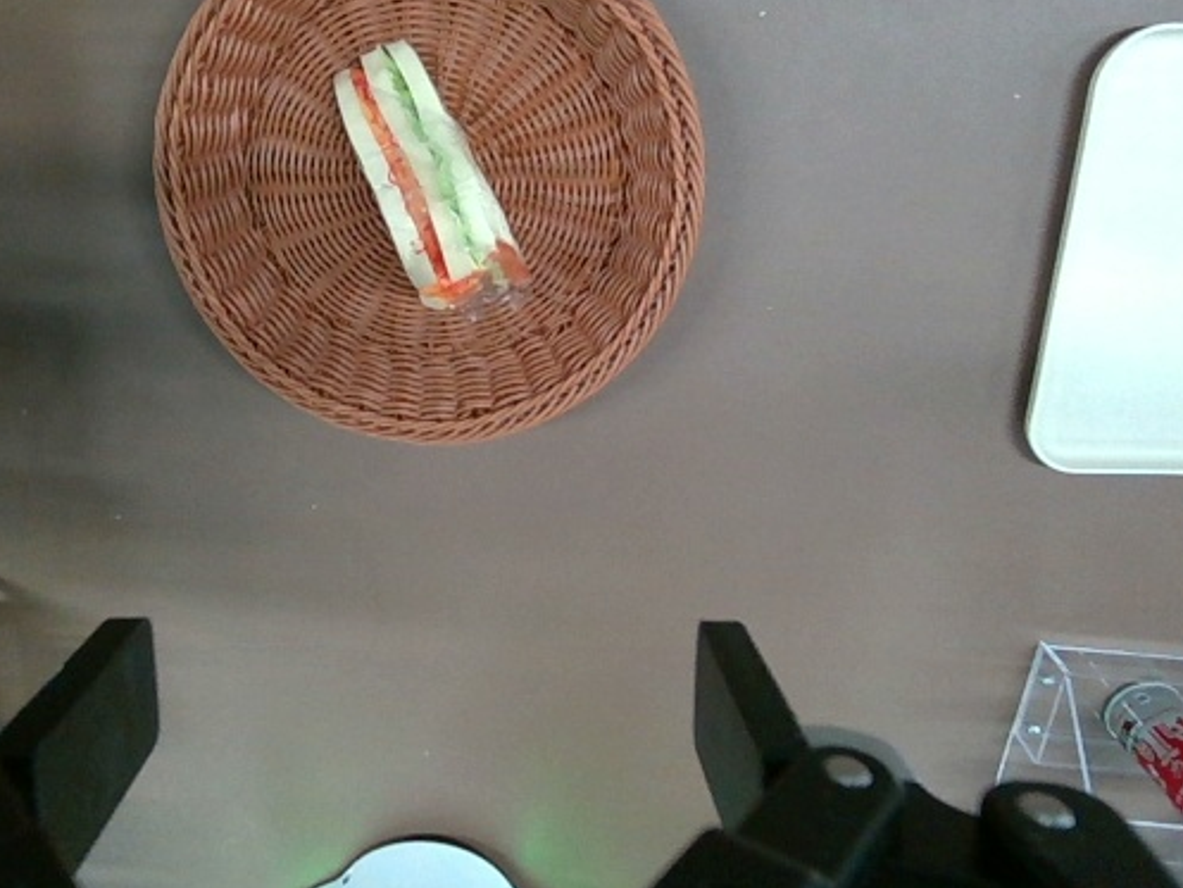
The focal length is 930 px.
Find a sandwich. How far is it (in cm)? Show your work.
Location: (429, 179)
Edge pixels: (376, 198), (472, 157)
Span in pixels = √((472 - 376)² + (198 - 157)²) = 104 px
Real span ≈ 5.1 cm
Depth = focal length · real span / span in pixels = 930 · 5.1 / 104 = 45.6 cm
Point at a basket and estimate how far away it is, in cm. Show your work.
Location: (243, 267)
Edge pixels: (153, 166), (703, 166)
Span in pixels = 703 - 153 = 550 px
Real span ≈ 29.2 cm
Depth = focal length · real span / span in pixels = 930 · 29.2 / 550 = 49.4 cm
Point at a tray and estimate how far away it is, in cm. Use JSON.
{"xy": [1162, 258], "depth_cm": 53.3}
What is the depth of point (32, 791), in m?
0.112
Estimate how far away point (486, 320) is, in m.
0.555
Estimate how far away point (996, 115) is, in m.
0.516
